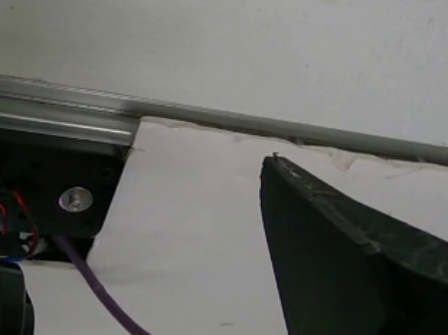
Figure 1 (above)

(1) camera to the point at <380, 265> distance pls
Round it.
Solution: 9 centimetres
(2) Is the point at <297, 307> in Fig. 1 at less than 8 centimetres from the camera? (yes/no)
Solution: no
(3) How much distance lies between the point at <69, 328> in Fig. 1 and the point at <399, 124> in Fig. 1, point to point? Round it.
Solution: 27 centimetres
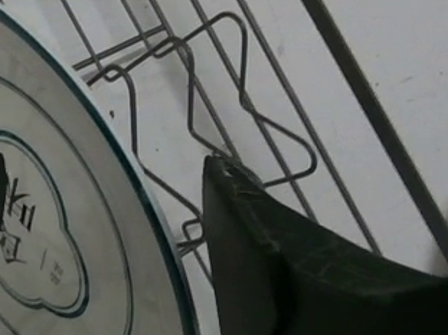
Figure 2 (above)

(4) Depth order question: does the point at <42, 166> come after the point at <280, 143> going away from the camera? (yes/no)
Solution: no
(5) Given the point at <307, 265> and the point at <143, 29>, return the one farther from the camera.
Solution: the point at <143, 29>
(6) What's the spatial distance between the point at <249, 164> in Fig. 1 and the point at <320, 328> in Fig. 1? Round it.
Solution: 24 centimetres
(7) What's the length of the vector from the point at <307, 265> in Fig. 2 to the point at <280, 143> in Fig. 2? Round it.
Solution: 27 centimetres
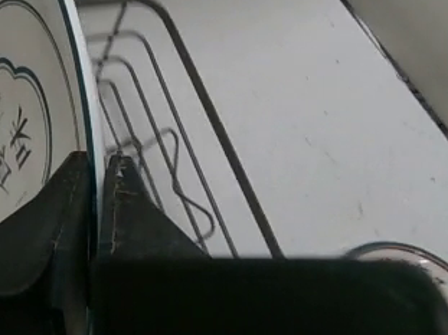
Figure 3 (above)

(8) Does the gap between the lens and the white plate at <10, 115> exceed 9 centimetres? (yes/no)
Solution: yes
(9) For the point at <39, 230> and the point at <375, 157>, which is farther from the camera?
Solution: the point at <375, 157>
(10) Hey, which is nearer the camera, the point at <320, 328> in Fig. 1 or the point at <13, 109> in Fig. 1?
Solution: the point at <320, 328> in Fig. 1
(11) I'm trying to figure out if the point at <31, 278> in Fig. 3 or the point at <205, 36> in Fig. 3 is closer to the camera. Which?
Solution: the point at <31, 278> in Fig. 3
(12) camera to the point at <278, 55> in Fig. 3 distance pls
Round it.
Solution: 60 centimetres
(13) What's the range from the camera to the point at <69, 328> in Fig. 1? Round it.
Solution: 43 centimetres
